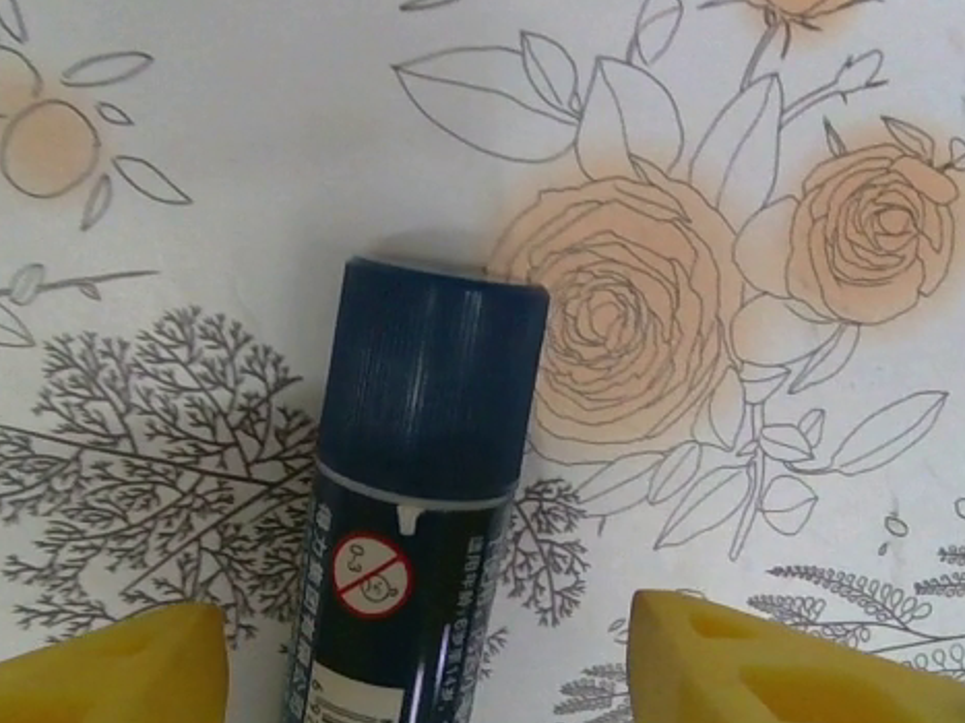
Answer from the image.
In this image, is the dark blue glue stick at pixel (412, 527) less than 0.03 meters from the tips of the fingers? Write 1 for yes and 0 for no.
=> 1
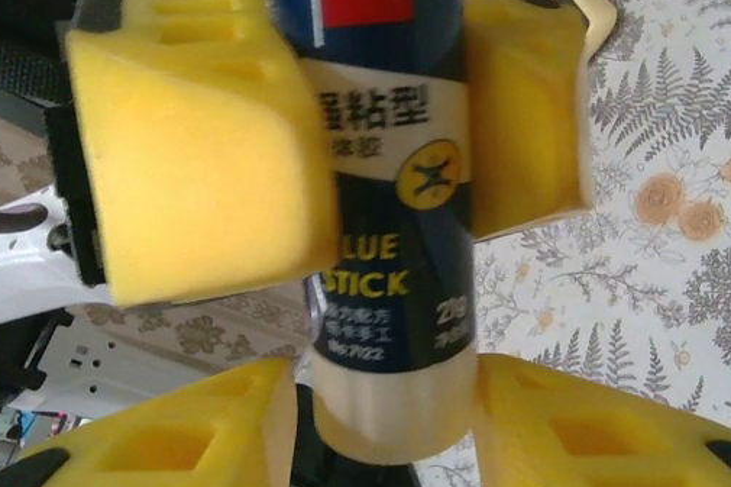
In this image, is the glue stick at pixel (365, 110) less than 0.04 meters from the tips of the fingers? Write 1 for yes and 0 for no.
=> 0
